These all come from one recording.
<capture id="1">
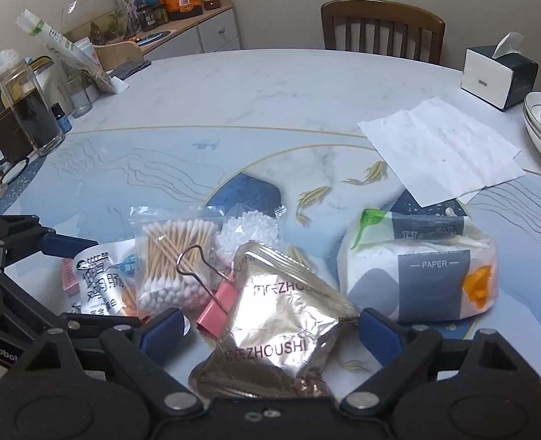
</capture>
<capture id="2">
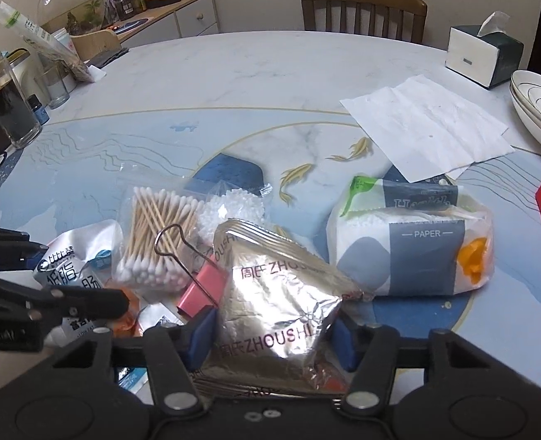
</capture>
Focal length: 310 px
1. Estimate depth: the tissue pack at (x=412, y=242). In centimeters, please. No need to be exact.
16 cm
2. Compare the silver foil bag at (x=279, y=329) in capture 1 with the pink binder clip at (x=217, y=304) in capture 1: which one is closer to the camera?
the silver foil bag
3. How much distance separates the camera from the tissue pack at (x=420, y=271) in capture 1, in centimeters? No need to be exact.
17 cm
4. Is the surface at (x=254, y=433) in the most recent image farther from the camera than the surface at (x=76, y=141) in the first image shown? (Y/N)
N
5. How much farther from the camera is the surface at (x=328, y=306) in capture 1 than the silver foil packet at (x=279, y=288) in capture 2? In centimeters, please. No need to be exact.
3 cm
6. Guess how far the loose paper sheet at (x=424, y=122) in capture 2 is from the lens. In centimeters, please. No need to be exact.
29 cm
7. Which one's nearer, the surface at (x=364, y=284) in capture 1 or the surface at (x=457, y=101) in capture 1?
the surface at (x=364, y=284) in capture 1
